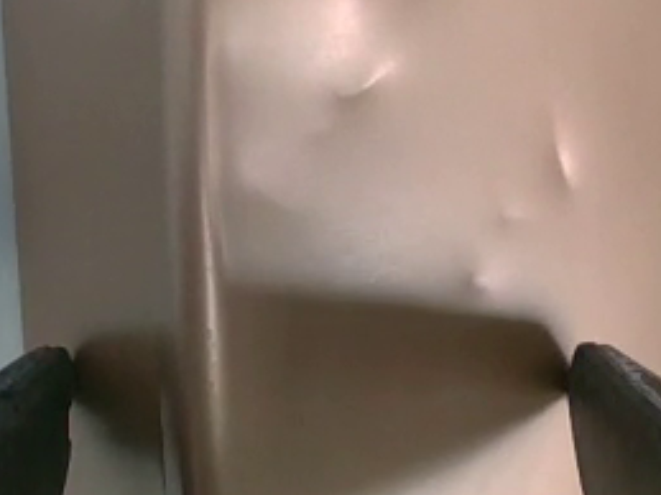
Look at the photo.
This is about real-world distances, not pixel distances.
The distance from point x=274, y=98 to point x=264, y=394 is 0.03 metres.
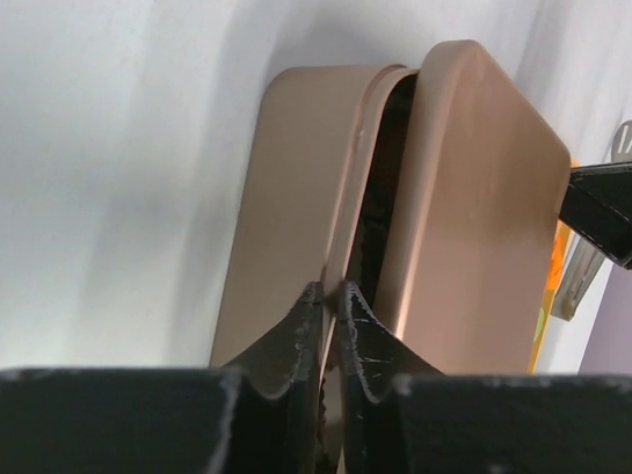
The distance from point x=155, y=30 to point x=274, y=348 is 0.11 metres.
